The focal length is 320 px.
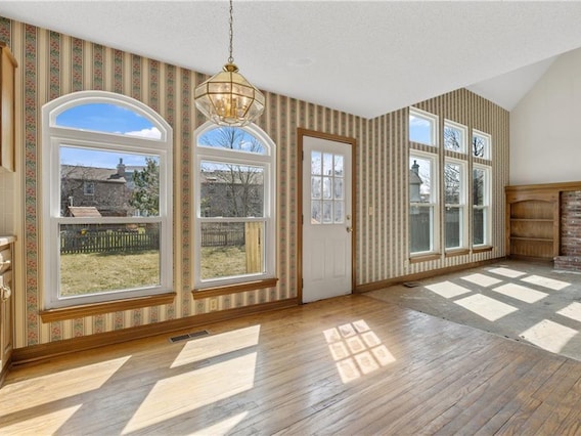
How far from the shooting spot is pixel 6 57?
2291 millimetres

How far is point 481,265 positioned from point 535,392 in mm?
5102

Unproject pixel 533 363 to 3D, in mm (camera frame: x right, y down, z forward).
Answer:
(1814, 1087, 2337)

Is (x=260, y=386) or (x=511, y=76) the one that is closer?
(x=260, y=386)

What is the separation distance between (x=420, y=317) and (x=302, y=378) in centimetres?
181

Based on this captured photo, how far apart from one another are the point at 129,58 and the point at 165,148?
0.82 metres

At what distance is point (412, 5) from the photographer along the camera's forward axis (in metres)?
2.11

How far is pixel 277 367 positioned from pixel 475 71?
3.17 m

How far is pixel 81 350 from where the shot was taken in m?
2.73

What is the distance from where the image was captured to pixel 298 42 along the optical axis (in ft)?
8.56

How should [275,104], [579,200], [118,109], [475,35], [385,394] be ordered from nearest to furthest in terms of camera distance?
[385,394] < [475,35] < [118,109] < [275,104] < [579,200]

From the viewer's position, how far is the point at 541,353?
8.20 feet

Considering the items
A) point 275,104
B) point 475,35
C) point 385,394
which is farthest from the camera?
point 275,104

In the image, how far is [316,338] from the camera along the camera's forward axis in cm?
294

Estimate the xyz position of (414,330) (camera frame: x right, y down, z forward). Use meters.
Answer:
(1.21, 1.09, 3.09)

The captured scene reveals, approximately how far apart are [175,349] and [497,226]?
7108mm

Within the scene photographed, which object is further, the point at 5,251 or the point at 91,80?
the point at 91,80

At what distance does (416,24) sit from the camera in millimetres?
2305

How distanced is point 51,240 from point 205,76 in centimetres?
204

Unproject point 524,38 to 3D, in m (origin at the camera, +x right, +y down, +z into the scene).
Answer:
(1.81, -1.39, 2.43)

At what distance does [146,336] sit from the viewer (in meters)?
3.01

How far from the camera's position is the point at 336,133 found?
14.2ft

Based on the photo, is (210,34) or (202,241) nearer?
(210,34)
